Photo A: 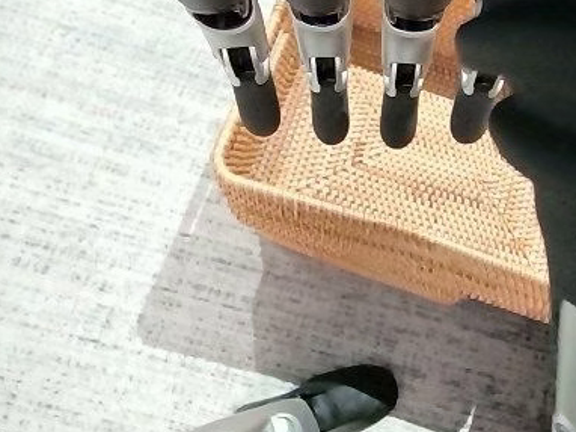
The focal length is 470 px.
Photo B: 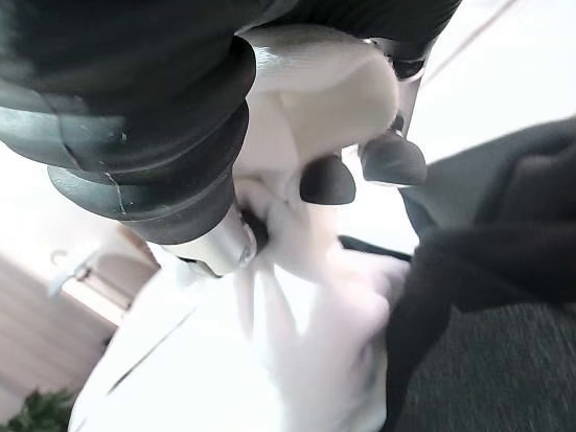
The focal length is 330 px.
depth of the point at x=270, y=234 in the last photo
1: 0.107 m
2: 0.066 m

1

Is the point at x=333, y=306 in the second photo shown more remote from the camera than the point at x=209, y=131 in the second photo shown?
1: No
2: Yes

2

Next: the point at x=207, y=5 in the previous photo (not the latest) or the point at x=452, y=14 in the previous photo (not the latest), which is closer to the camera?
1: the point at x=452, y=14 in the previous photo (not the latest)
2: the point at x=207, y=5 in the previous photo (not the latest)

2

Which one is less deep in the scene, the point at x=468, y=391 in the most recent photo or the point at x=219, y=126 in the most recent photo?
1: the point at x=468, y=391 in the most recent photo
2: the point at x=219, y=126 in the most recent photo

2

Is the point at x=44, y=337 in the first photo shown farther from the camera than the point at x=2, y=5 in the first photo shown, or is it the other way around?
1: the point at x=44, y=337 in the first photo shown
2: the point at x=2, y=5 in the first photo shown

2

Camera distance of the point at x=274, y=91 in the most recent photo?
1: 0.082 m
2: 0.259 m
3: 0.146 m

1

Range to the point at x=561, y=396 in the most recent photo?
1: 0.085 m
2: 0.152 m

1

